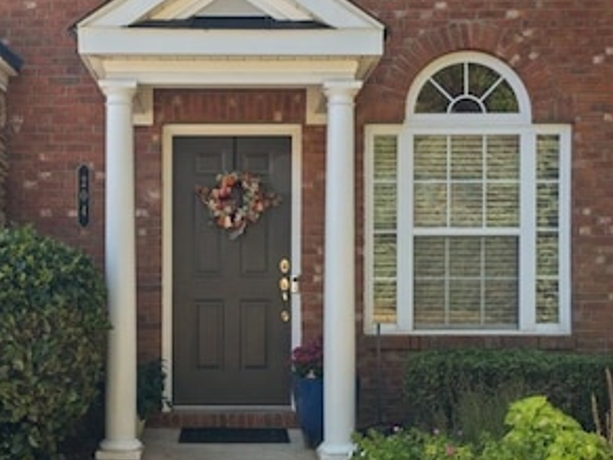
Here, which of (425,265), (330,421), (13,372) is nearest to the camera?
(13,372)

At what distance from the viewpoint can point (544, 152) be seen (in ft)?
27.0

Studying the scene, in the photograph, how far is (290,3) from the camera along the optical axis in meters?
6.79

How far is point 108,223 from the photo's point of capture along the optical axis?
22.2 feet

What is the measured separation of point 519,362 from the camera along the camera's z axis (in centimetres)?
699

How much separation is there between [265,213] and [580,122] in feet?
9.51

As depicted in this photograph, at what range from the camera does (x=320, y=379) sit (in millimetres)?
7443

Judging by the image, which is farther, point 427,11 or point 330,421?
point 427,11

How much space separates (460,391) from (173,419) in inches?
105

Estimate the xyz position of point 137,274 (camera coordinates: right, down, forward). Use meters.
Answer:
(-1.55, 0.40, 7.97)

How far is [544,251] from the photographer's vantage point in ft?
26.9

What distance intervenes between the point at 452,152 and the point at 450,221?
24.6 inches

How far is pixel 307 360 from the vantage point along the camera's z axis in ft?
24.7

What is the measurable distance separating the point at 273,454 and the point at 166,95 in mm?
3362

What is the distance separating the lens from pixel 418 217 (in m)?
8.17

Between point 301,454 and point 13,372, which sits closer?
point 13,372

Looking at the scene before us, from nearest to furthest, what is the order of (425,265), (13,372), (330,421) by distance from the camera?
(13,372), (330,421), (425,265)

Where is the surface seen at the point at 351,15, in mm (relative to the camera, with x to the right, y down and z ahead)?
(319, -1581, 6762)

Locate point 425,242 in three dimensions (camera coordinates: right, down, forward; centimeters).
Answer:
(106, 13, 818)

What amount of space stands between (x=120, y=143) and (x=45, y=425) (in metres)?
2.26

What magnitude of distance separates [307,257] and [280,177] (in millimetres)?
808

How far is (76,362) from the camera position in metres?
6.06

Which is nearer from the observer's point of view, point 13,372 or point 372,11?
point 13,372
